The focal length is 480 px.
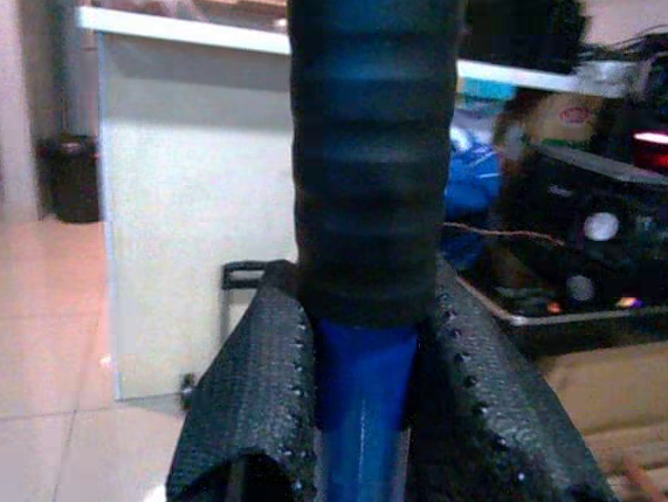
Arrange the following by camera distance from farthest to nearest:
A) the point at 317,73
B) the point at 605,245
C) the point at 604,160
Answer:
the point at 604,160, the point at 605,245, the point at 317,73

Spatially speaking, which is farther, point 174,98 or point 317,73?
point 174,98

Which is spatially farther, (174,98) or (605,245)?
(174,98)

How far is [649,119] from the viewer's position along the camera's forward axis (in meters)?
1.084

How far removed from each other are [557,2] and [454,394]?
1289 millimetres

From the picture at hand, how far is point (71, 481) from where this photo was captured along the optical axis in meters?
1.044

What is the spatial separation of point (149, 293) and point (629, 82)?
1.276 metres

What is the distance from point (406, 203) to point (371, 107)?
1.4 centimetres

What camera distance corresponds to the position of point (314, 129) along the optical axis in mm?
66

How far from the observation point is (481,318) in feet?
0.246

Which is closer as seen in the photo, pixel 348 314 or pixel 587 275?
pixel 348 314

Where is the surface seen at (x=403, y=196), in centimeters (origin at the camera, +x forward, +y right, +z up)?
(6.5, 0.9, 0.8)

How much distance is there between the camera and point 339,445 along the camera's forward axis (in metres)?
0.082

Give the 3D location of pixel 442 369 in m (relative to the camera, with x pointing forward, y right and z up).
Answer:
(0.070, 0.016, -0.017)

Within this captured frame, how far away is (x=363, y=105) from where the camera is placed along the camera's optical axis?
62 millimetres

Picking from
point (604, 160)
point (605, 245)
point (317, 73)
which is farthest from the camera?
point (604, 160)

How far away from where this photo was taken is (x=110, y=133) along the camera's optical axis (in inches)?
40.15

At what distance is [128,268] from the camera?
3.784 feet

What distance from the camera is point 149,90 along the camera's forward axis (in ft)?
3.308

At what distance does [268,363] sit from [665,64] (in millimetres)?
1330

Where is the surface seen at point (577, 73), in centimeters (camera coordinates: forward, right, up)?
(120.0, 62.1, 45.5)

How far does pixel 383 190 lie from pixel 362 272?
1.2cm
